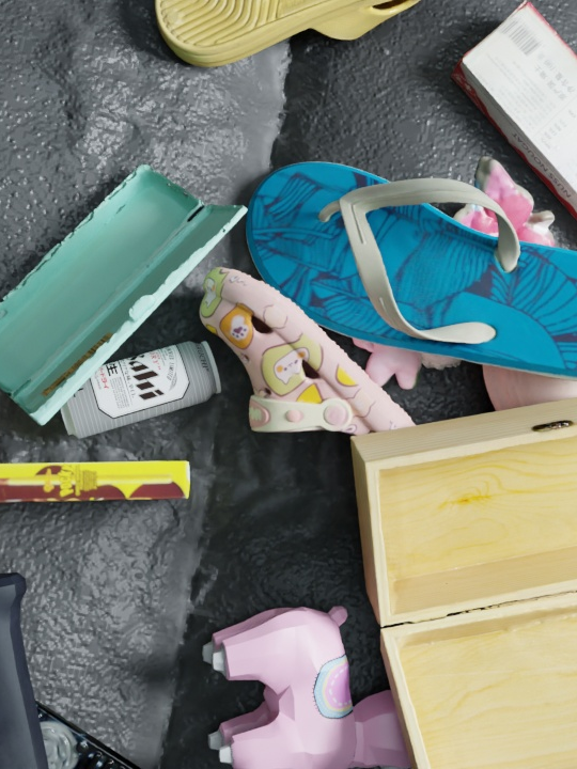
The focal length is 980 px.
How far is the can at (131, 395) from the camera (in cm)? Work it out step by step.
Edge pixels: (60, 412), (216, 365)
Real size ≈ 11.1 cm
Apparent size = √((216 − 60)² + (412 − 365)²) = 163 px
Depth = focal length × real size ÷ apparent size = 980 × 11.1 ÷ 163 = 66.7 cm
